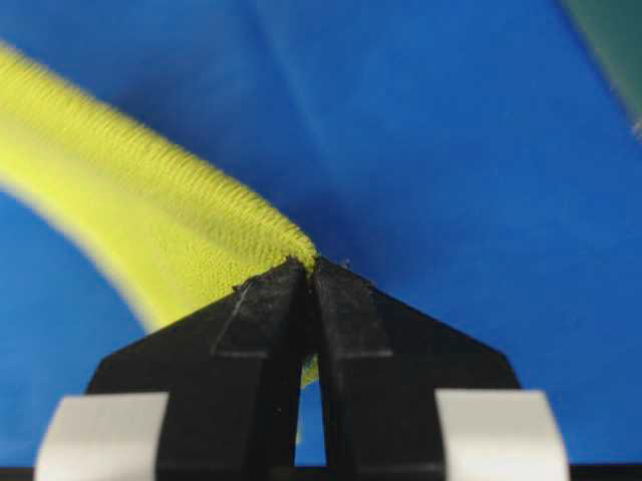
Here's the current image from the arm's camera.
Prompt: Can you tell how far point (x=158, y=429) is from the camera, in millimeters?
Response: about 77 mm

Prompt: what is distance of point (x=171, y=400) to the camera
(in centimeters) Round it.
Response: about 8 cm

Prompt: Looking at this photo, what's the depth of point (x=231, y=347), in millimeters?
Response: about 91 mm

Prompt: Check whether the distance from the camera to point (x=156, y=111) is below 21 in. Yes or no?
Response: yes

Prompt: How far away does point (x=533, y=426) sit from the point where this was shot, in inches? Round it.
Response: about 3 in

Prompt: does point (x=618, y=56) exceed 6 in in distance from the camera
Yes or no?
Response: yes

